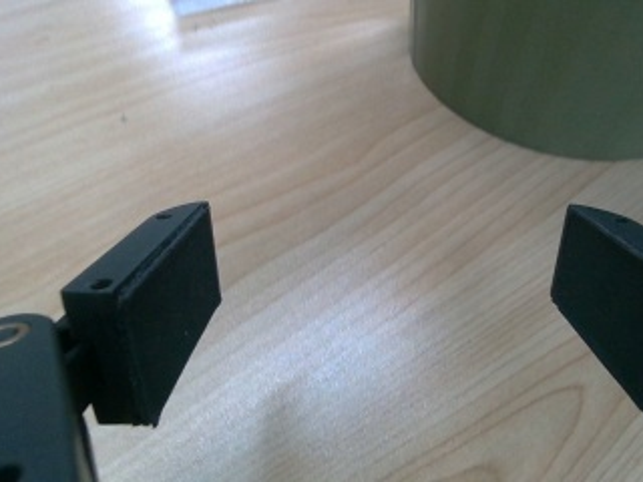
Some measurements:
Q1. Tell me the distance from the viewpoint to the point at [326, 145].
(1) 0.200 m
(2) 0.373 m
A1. (1) 0.200 m

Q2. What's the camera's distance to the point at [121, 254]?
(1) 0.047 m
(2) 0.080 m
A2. (2) 0.080 m

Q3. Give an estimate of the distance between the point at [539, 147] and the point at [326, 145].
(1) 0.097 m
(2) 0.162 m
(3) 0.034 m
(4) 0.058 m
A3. (1) 0.097 m

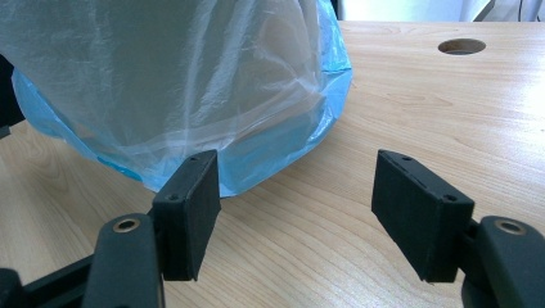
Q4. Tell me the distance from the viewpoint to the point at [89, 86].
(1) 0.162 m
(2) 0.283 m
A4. (1) 0.162 m

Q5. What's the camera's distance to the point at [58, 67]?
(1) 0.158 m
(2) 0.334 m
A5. (1) 0.158 m

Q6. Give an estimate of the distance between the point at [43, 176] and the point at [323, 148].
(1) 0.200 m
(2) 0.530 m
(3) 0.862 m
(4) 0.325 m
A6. (4) 0.325 m

